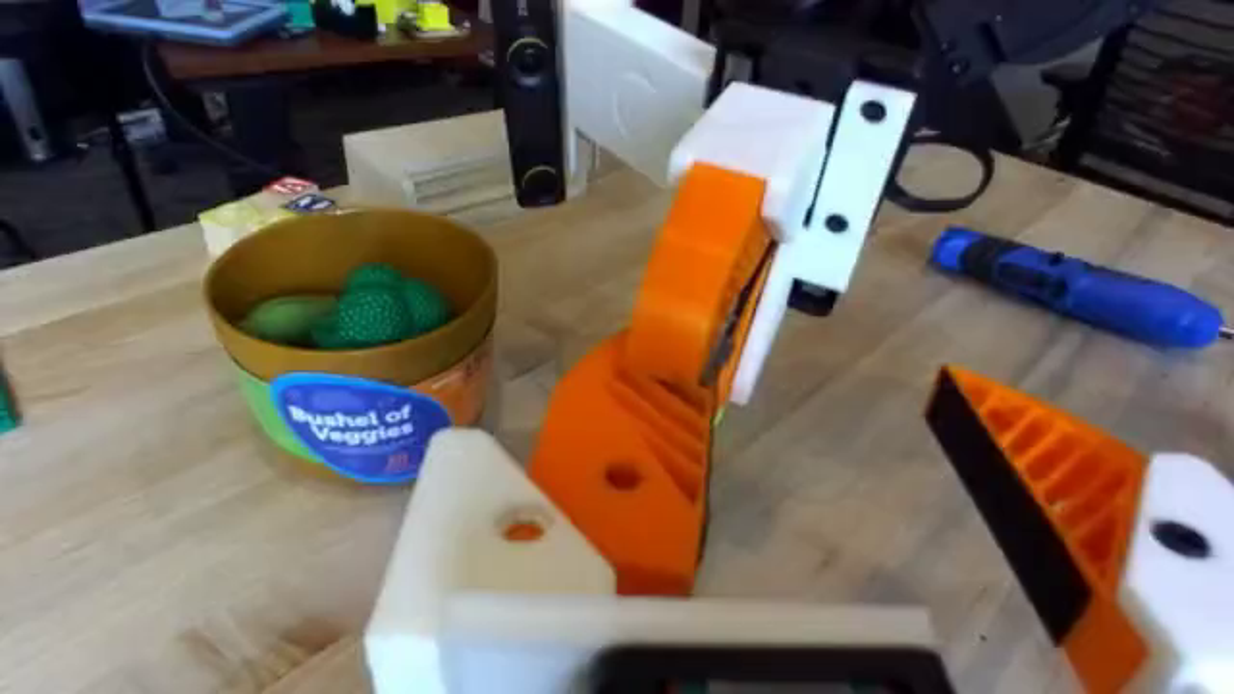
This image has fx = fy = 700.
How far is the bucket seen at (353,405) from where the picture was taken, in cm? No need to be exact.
31 cm
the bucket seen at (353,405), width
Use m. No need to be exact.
0.12 m
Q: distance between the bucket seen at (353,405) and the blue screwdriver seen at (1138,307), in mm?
556 mm
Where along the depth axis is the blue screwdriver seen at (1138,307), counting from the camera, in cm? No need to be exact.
53 cm
